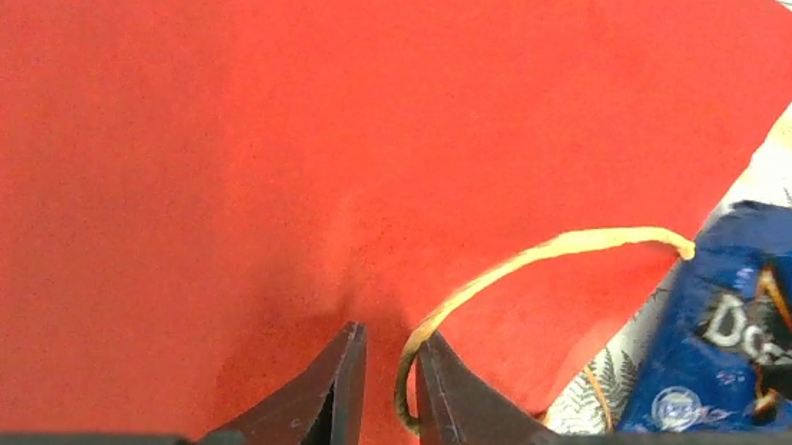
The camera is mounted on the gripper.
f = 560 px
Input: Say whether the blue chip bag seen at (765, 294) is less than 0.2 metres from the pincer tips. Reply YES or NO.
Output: NO
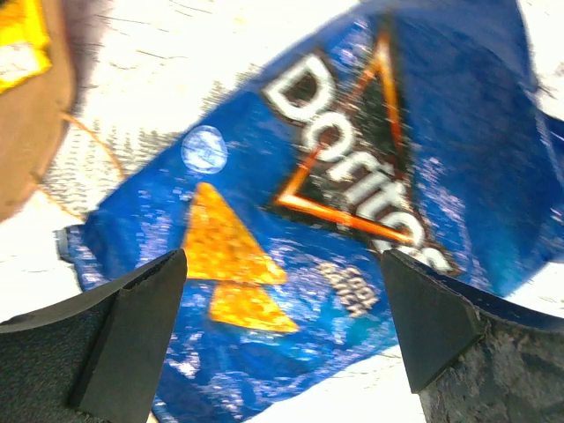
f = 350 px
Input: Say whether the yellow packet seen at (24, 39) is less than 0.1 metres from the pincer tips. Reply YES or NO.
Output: NO
